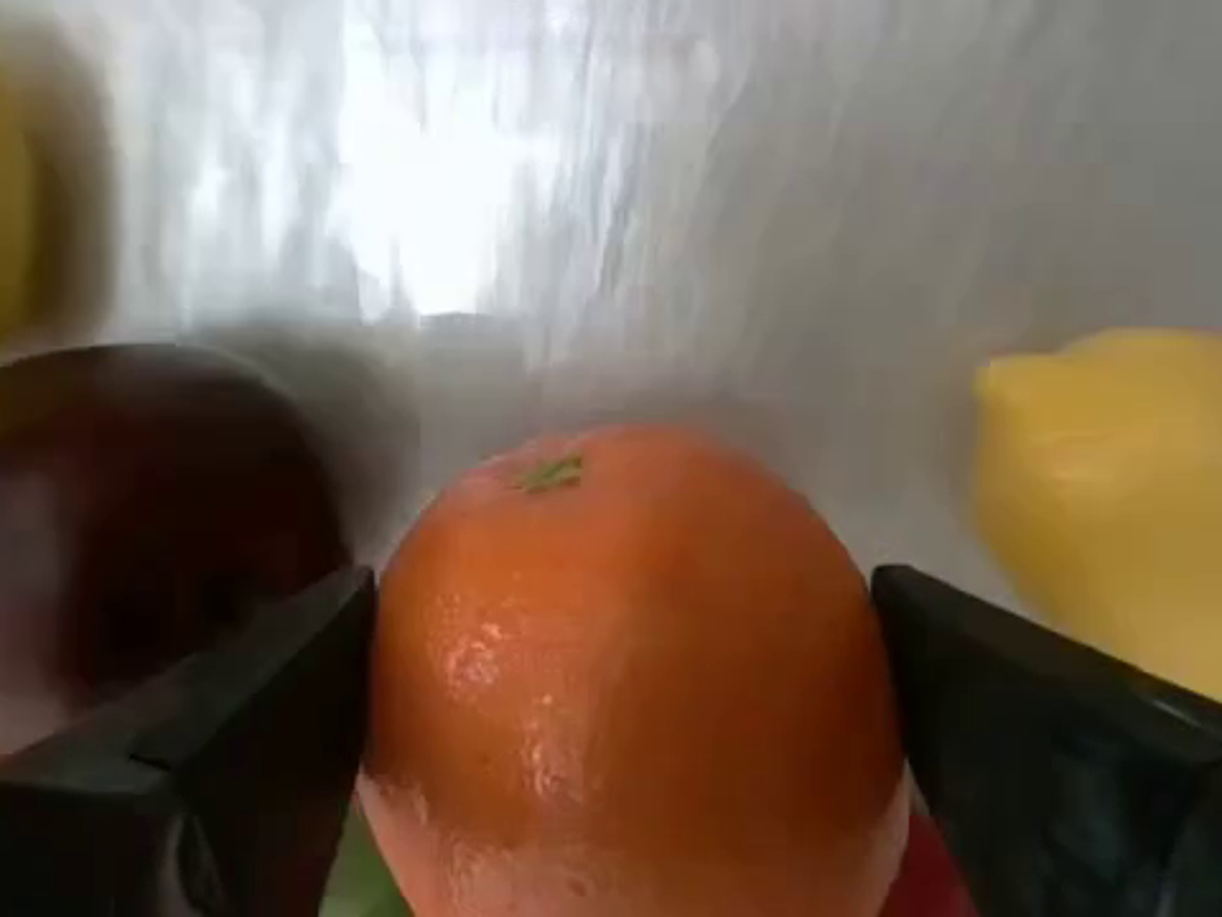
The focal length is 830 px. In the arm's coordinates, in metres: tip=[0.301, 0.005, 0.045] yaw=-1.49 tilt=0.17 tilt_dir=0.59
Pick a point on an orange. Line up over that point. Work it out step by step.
Orange: pixel (617, 666)
Where the gripper would land: (626, 611)
Error right in the picture ≈ -0.001 m
Error up in the picture ≈ 0.007 m, after correcting for the viewing angle (in raw pixels, the point is below the landing spot)
Picture right, in the arm's axes = (cos(yaw), sin(yaw)) = (cos(-1.49), sin(-1.49)) = (0.081, -0.997)
Picture up, in the arm's axes = (-sin(yaw), cos(yaw)) = (0.997, 0.081)
Move = error right × picture right + error up × picture up = -0.001 × (0.081, -0.997) + 0.007 × (0.997, 0.081) = (0.007, 0.002) m
Goal = tip + move = (0.301, 0.005) + (0.007, 0.002) = (0.308, 0.007) m
Distance to move = √(0.007² + 0.002²) = 0.007 m
Already lined up (within 0.02 m)? 0.007 < 0.02, so yes
